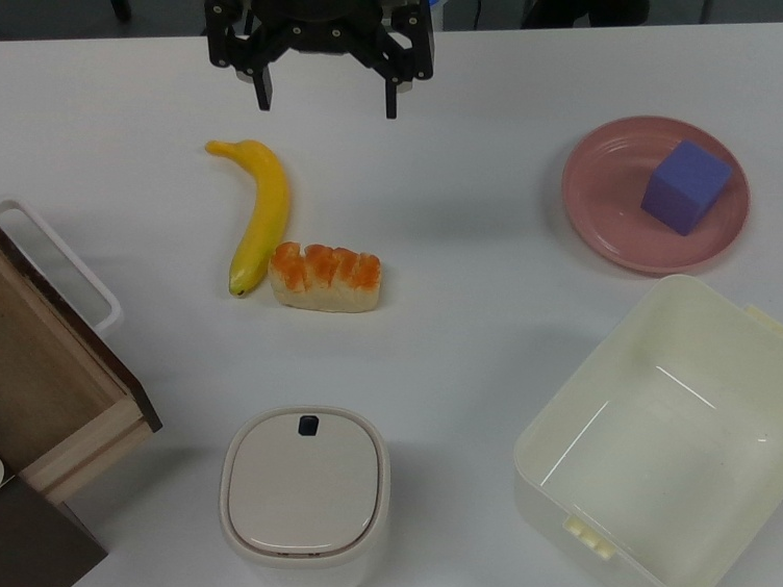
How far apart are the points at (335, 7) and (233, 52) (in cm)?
10.8
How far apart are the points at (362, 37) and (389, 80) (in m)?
0.04
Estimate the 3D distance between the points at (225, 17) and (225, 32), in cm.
1.4
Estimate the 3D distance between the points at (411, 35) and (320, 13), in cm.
7.1
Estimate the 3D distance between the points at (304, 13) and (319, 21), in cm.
1.0
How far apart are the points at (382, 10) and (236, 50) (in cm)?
10.9
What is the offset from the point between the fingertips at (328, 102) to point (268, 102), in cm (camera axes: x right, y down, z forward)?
-4.3, 0.3, -0.9
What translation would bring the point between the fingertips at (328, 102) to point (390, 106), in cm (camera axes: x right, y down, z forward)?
4.7, 0.7, -1.5
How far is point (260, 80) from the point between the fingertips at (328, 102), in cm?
5.4
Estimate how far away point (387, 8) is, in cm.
59.1
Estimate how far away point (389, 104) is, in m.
0.67
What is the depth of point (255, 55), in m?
0.62
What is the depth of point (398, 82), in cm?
64.3
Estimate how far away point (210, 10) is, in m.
0.59
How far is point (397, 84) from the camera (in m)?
0.65
